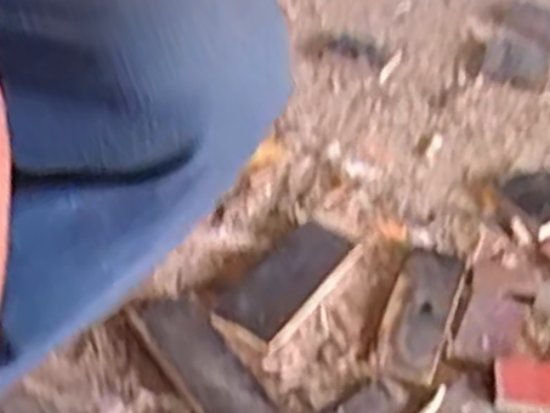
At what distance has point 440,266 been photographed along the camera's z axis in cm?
94.6

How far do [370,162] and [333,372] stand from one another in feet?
1.10

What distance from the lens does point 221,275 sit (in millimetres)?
923

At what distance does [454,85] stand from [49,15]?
2.871ft

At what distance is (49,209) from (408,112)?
805 mm

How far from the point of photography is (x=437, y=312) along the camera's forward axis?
2.895ft

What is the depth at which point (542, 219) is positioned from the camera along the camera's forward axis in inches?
39.67

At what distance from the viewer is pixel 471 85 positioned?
49.38 inches

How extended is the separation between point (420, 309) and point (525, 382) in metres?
0.12

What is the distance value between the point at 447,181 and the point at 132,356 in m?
0.44

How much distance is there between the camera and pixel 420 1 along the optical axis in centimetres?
145.7

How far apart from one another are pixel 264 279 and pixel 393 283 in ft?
0.42

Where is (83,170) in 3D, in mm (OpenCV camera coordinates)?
(-86, -16, 435)

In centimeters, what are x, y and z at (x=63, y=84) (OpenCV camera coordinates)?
(-9.3, -5.3, 42.8)

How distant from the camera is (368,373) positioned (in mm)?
827

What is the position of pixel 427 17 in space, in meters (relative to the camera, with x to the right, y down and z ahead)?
(0.224, -0.274, 1.401)

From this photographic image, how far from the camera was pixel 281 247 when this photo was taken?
37.86 inches

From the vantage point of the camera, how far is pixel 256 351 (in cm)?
83.2
